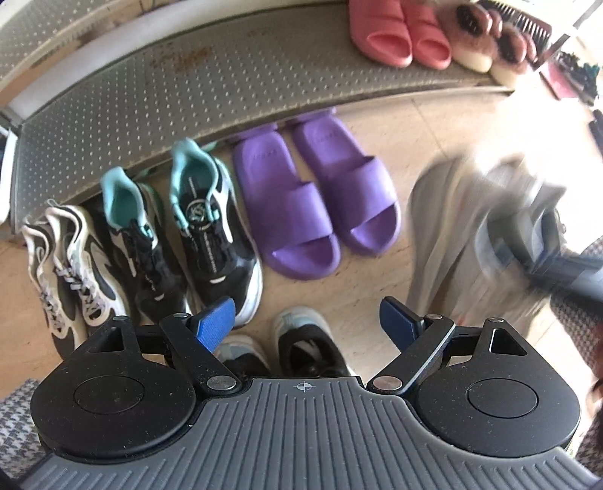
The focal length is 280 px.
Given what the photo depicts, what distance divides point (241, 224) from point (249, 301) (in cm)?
10.5

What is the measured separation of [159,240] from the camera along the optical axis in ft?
1.071

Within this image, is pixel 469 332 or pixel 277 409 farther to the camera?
pixel 469 332

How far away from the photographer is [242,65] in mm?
406

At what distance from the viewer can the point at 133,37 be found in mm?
365

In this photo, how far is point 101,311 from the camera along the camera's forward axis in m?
0.306

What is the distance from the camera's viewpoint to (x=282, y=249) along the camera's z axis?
0.377 m

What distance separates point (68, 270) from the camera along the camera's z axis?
0.283 m

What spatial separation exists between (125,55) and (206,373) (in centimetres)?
63.0

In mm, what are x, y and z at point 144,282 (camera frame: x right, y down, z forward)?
(-218, 58, 329)

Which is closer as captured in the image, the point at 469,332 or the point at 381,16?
the point at 469,332

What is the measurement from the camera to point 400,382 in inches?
2.39

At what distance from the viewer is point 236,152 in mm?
406

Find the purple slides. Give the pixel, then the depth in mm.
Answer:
(312,196), 348 mm

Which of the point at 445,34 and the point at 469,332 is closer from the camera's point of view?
the point at 469,332

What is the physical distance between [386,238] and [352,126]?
206mm

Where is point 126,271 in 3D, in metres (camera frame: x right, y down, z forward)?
(-0.254, 0.046, 0.335)

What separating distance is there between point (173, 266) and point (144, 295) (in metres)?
0.060
